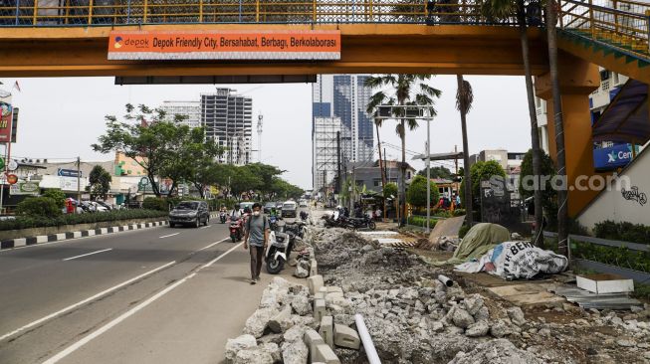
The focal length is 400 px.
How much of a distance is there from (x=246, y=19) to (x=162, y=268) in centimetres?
740

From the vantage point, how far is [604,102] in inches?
1172

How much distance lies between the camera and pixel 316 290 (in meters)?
6.71

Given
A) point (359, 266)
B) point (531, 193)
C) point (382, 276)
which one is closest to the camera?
point (382, 276)

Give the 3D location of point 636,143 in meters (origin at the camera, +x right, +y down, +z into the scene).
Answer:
(12.02, -1.48, 15.52)

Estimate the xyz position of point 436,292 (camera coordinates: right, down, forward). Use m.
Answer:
(1.66, 1.65, 5.99)

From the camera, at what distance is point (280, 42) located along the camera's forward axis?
10664 millimetres

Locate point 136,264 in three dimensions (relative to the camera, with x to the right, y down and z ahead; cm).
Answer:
(-501, 219, 1073)

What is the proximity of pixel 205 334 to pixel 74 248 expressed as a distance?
38.6 ft

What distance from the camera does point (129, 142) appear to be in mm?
28281

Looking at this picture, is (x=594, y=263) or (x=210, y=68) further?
(x=210, y=68)

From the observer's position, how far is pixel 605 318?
18.2 ft

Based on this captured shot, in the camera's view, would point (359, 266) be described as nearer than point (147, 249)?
Yes

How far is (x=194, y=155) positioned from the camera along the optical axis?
3117 centimetres

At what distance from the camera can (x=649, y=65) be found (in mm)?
8406

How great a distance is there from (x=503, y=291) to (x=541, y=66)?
7.41 meters

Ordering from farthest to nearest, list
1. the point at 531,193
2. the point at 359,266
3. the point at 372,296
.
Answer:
the point at 531,193 > the point at 359,266 > the point at 372,296

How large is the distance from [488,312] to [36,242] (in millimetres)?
17307

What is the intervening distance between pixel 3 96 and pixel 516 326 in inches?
1172

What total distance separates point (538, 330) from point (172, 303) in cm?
532

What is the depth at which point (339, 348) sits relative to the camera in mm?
4344

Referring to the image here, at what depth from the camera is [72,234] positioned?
18391 mm

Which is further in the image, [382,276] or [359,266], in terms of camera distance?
[359,266]
